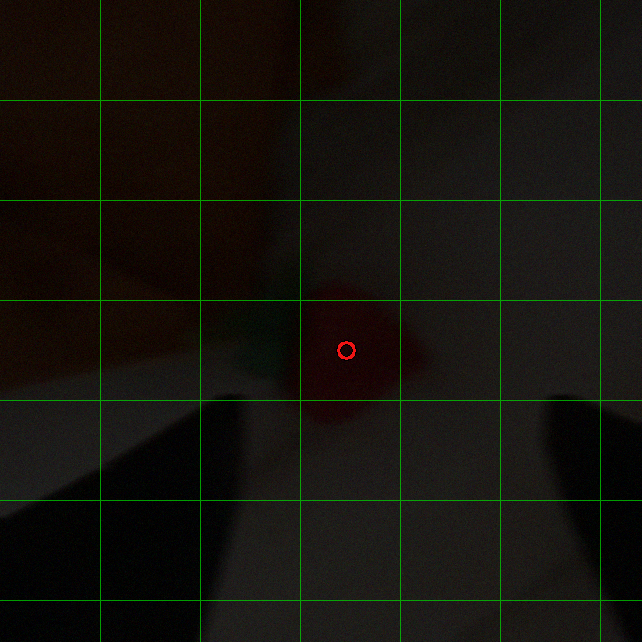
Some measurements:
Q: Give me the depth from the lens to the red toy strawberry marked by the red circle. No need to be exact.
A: Approx. 13 cm.
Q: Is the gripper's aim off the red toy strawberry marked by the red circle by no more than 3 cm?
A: Yes.
